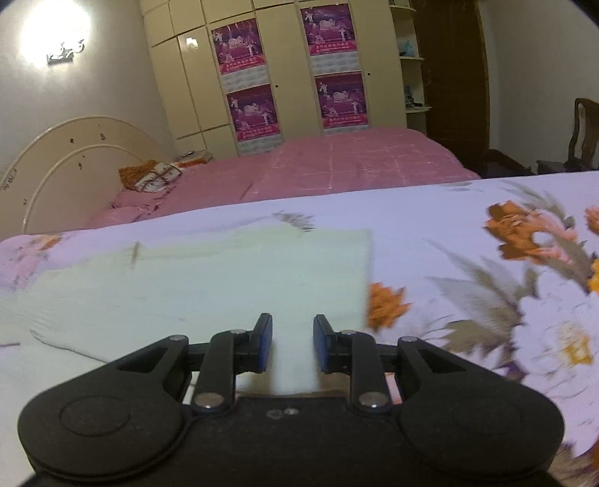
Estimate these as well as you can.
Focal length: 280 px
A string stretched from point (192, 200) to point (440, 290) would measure 1.3 m.
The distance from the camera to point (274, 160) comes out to 1.4 m.
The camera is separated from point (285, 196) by 1.0 m.
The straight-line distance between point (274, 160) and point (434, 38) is 2.2 m.
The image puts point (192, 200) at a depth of 1.3 m.
